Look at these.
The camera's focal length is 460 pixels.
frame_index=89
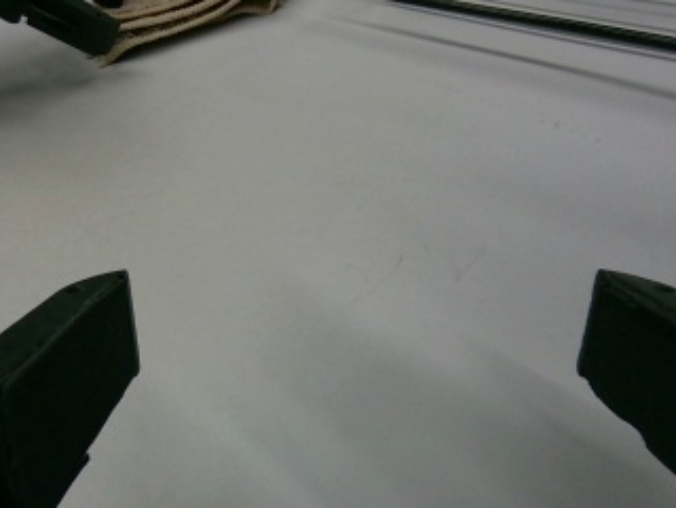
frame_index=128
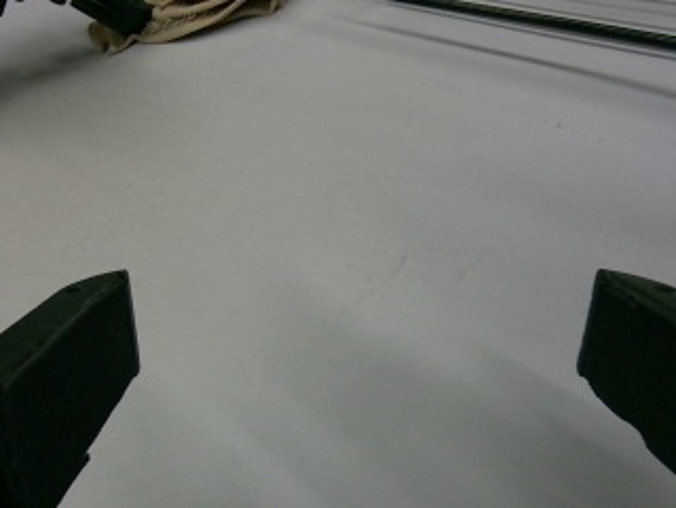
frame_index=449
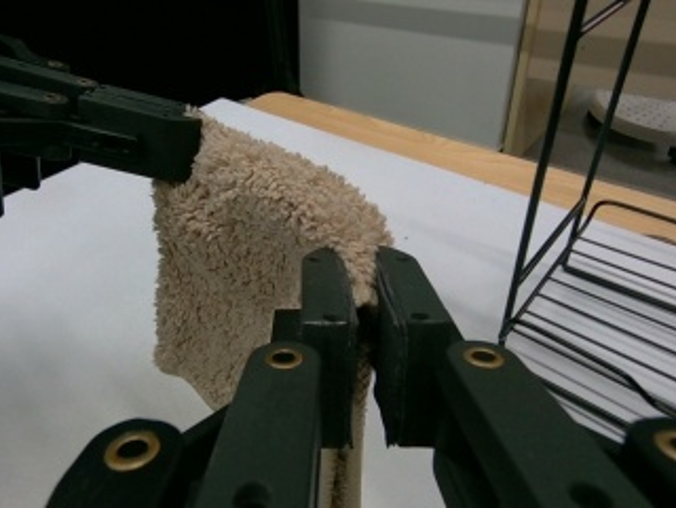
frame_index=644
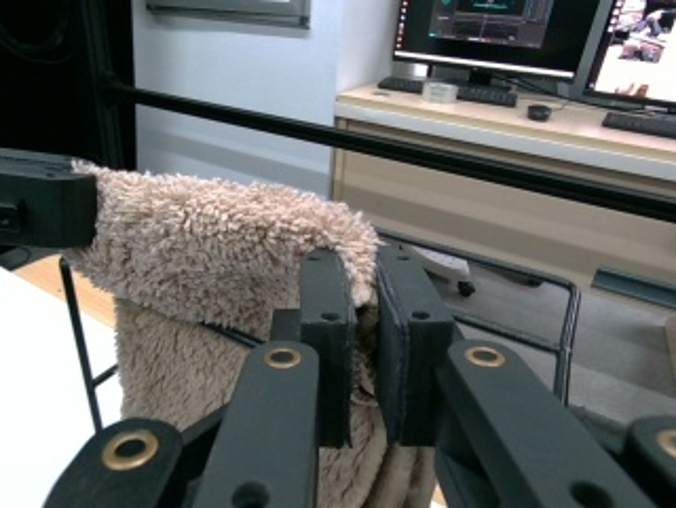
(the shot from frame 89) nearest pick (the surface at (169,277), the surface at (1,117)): surface at (169,277)
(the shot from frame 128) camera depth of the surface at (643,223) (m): 0.14
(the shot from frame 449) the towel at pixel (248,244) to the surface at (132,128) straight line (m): 0.06
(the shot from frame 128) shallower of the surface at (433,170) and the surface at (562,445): surface at (562,445)
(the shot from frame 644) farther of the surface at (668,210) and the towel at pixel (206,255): surface at (668,210)
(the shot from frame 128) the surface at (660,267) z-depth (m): 0.13
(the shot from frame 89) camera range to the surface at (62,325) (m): 0.07
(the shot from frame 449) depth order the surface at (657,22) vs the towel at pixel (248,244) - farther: surface at (657,22)
